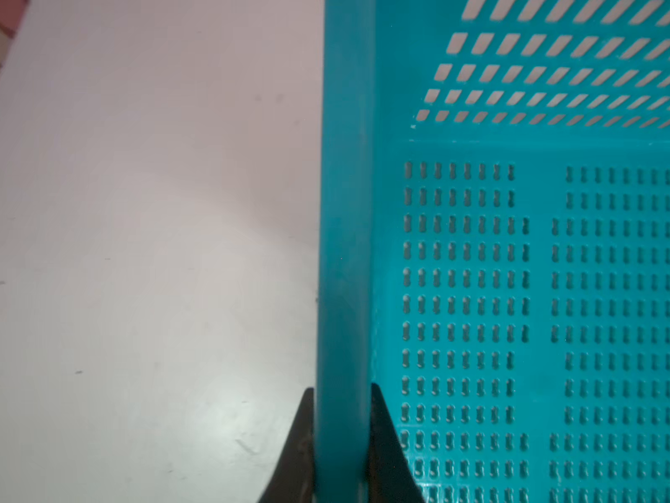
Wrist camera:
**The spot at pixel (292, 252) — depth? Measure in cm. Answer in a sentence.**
The camera is 17.7 centimeters from the spot at pixel (292, 252).

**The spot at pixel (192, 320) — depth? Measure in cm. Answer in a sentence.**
The camera is 17.6 centimeters from the spot at pixel (192, 320).

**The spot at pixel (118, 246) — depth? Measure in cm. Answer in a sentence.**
The camera is 17.5 centimeters from the spot at pixel (118, 246).

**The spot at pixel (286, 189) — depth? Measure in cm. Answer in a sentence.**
The camera is 17.7 centimeters from the spot at pixel (286, 189).

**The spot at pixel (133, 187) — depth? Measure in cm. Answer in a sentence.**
The camera is 17.5 centimeters from the spot at pixel (133, 187).

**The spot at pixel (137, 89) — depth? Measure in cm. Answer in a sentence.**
The camera is 17.6 centimeters from the spot at pixel (137, 89).

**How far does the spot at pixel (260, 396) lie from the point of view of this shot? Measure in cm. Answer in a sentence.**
I'd say 17.6 centimeters.

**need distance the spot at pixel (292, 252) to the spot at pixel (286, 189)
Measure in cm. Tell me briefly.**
Roughly 3.8 centimeters in a straight line.

